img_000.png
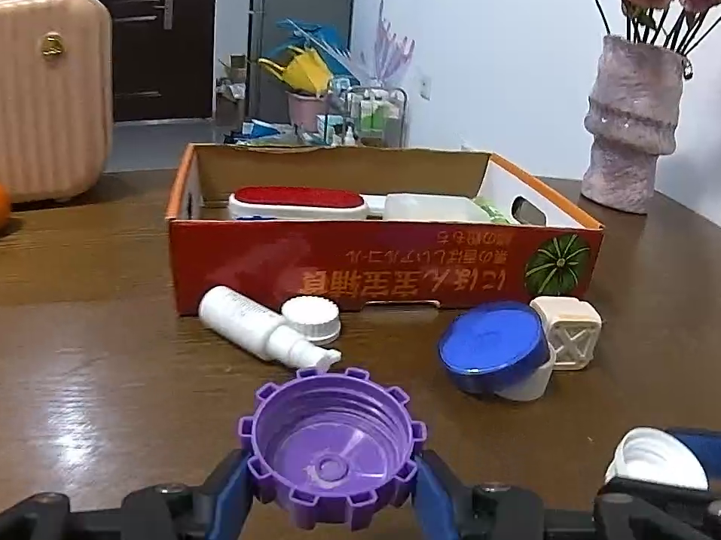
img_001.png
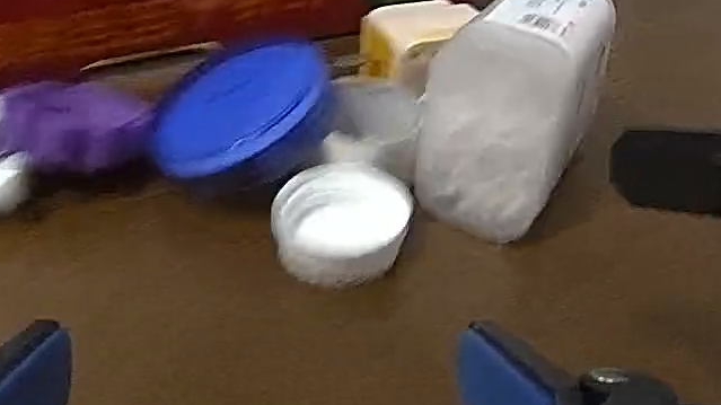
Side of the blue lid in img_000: right.
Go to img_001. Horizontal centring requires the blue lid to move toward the right.
